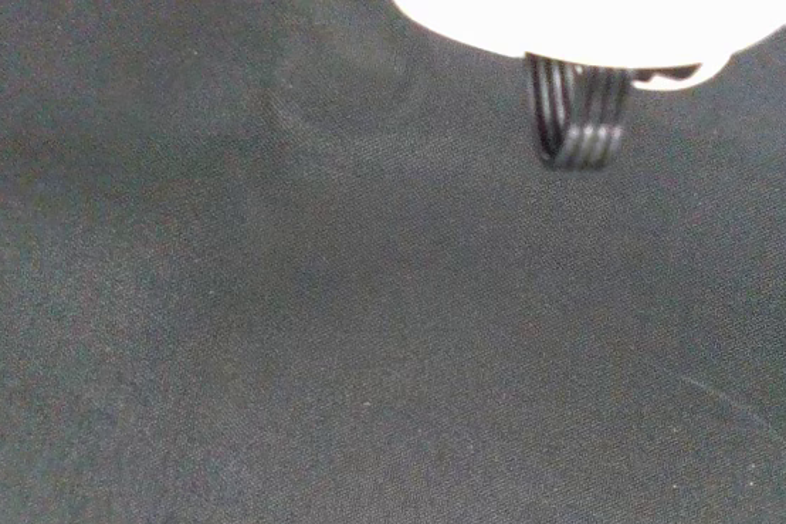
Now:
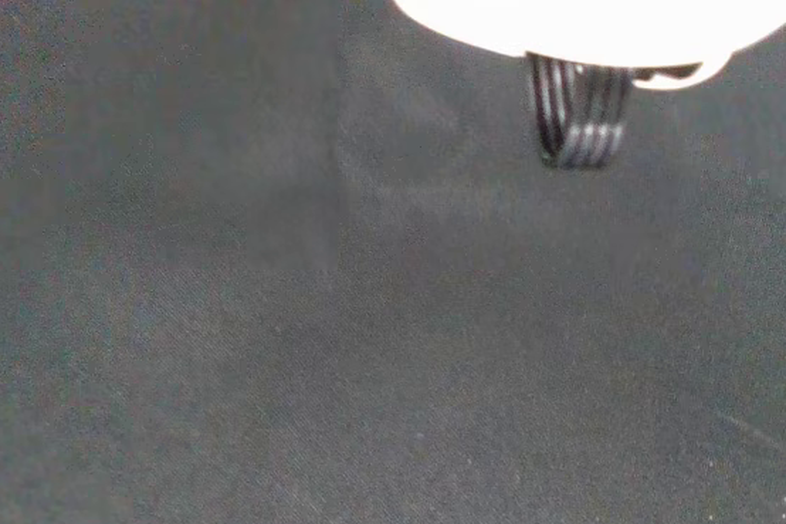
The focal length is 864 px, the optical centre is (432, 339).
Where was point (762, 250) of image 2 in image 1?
[727, 204]
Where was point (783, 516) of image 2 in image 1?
[751, 483]
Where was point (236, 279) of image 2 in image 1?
[163, 237]
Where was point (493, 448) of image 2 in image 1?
[444, 416]
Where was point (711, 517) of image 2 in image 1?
[675, 485]
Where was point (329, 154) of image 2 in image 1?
[264, 100]
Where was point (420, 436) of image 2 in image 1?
[367, 405]
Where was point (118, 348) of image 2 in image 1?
[35, 313]
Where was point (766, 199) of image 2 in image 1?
[732, 150]
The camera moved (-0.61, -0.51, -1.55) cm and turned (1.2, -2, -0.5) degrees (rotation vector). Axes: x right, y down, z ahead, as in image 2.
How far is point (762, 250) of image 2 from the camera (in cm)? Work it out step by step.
Same point in image 1: (727, 204)
Lens distortion: small
Corrected for the turn = (727, 204) rotated by (-1.2, 2, 0.5) degrees = (761, 224)
Disparity in y = 224 - 250 = -26 px
Pixels from centre = 224 - 339 = -115 px
Depth = (focal length * move down - pixels from centre * move ahead) / disparity = (864 * (-0.51) - (-115) * (-1.55)) / (-26) = (-440.64 - 178.25) / (-26) = -618.89 / (-26) = 23.8 cm
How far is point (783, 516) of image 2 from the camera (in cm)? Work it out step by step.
Same point in image 1: (751, 483)
Lens distortion: small
Corrected for the turn = (751, 483) rotated by (-1.2, 2, 0.5) degrees = (786, 507)
Disparity in y = 507 - 516 = -9 px, too small to triangulate
Estimated depth ≈ 23.6 cm
